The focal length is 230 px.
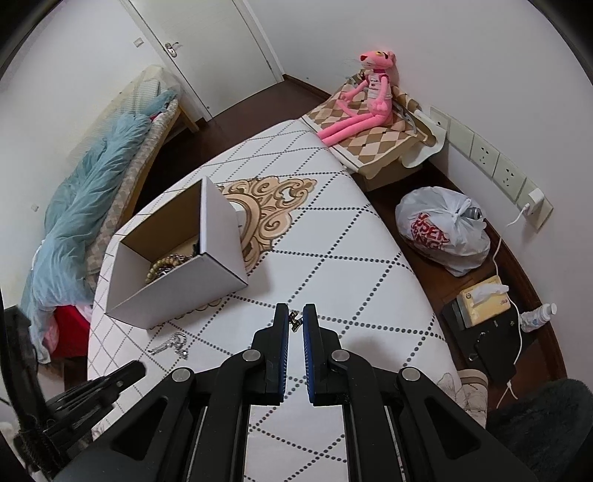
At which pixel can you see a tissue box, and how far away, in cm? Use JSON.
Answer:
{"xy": [482, 300], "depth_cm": 39.8}

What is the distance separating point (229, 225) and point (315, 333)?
193 mm

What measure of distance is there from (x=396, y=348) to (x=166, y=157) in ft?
8.101

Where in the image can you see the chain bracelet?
(171, 344)

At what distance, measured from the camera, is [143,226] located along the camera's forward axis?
26.6 cm

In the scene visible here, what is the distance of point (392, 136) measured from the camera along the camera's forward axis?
0.583 m

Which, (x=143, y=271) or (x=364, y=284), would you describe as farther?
(x=143, y=271)

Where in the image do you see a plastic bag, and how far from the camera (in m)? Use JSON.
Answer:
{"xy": [441, 230], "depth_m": 0.435}

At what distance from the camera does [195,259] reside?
6.95 inches

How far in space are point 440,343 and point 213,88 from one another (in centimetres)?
256.2

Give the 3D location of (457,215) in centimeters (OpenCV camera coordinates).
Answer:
(38.8, -8.6, 43.9)

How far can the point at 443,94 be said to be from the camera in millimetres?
400

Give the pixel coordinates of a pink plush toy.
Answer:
[365,99]

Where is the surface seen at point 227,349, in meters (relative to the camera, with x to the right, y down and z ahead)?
(-0.066, 0.095, 0.202)

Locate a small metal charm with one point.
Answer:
[295, 320]

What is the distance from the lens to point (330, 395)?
0.061 meters

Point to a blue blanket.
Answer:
(85, 207)

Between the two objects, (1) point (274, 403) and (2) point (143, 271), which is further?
(2) point (143, 271)

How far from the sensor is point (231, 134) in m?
1.568

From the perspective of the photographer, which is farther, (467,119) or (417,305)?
(467,119)

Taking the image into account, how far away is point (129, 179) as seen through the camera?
2.509 feet

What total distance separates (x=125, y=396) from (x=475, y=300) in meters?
0.706

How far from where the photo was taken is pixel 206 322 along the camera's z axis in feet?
0.744
